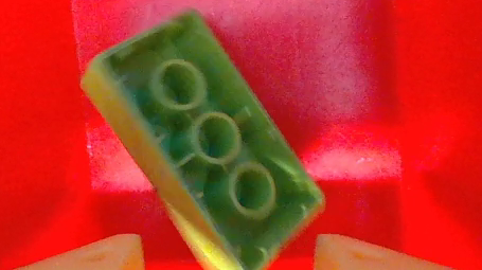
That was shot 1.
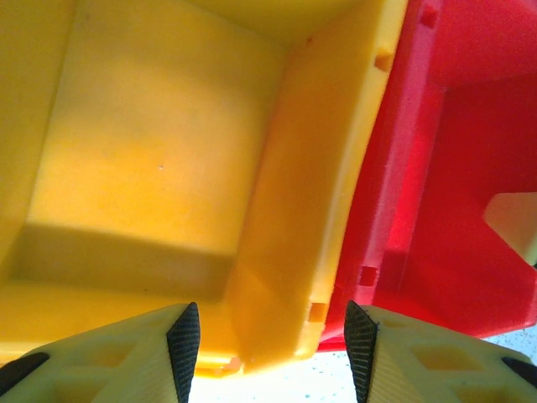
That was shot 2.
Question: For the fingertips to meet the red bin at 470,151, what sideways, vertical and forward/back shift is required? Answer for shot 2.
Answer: Right 0.116 m, up 0.012 m and forward 0.118 m.

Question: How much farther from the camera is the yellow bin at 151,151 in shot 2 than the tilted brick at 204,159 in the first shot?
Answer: 0.055 m.

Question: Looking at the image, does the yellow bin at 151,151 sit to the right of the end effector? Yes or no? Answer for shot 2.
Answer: No.

